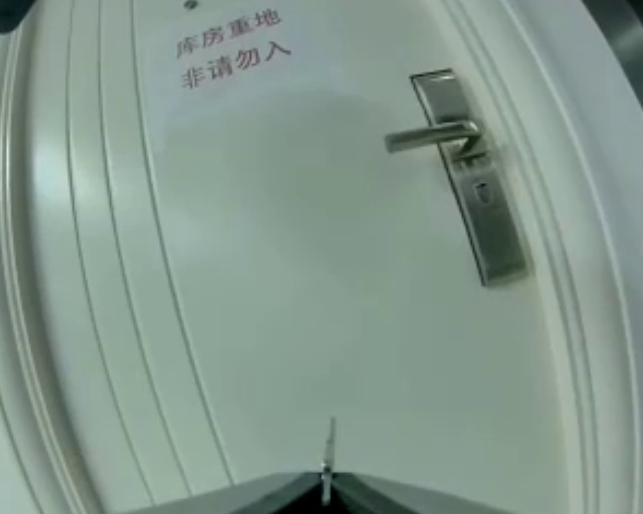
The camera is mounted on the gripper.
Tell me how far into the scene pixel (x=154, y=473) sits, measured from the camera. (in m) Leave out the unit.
0.418
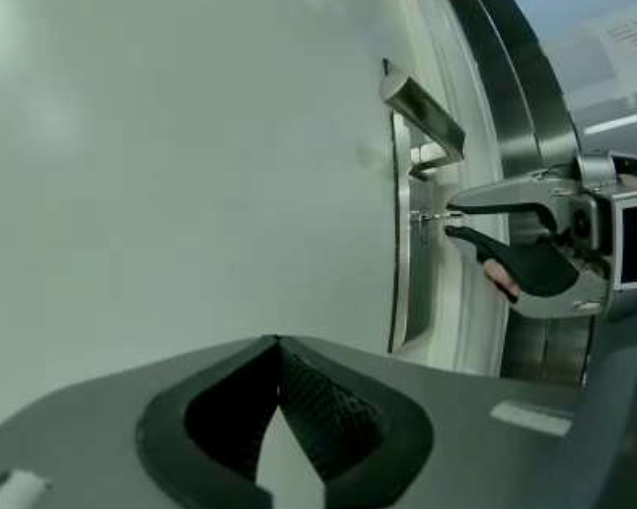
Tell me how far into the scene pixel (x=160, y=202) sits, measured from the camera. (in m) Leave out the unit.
0.105
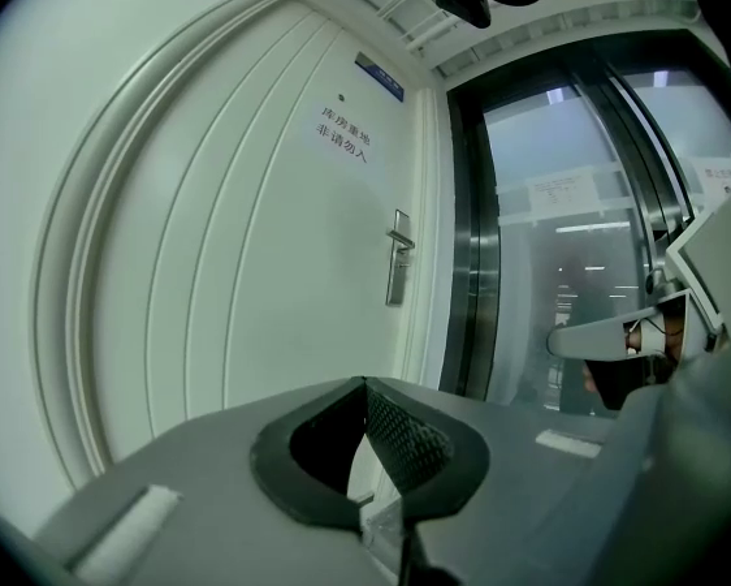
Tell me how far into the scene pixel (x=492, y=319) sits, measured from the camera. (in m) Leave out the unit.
0.801
